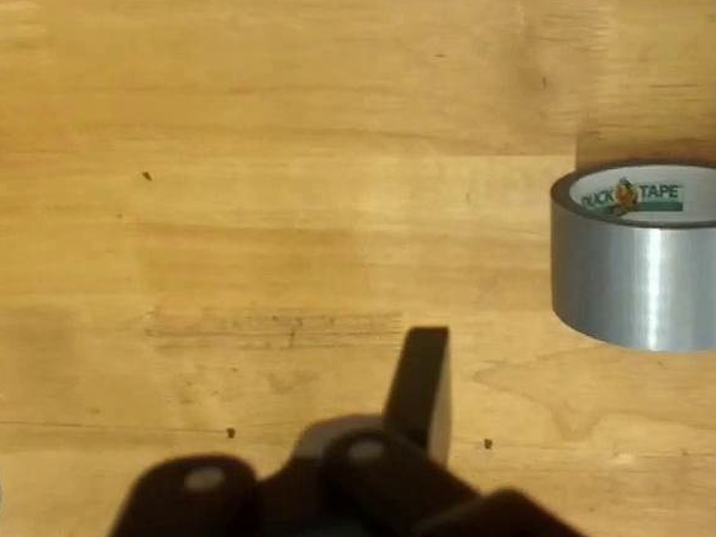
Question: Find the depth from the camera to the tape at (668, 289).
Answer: approximately 31 cm

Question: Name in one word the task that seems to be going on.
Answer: Grasping

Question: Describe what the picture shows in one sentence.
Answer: A roll of silver duct tape sits on a light wooden surface at the right, with a dark gripper blurred at the bottom edge.

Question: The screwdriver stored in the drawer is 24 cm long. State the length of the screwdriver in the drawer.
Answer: 24 cm

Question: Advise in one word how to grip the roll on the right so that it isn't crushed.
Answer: Gently

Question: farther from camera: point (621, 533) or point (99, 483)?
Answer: point (99, 483)

